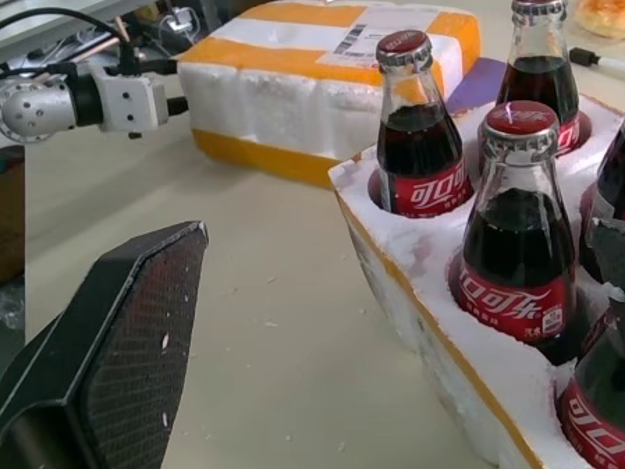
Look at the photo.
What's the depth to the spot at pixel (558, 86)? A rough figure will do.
It's 11 in away.

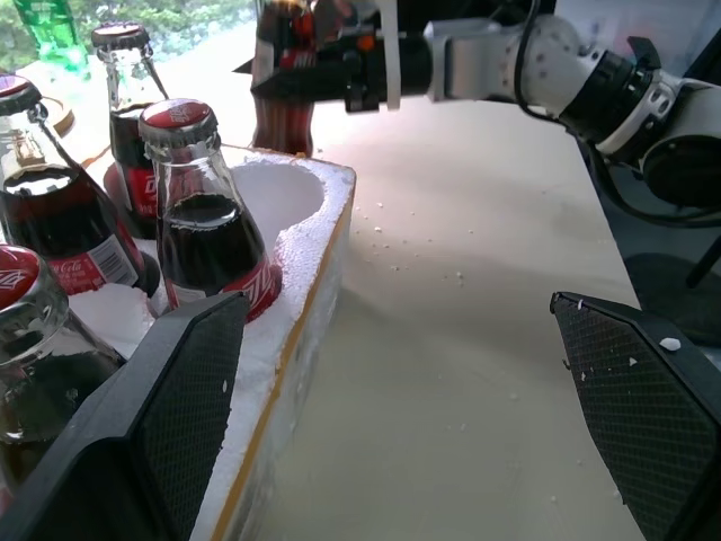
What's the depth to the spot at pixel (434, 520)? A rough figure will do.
It's 9 in away.

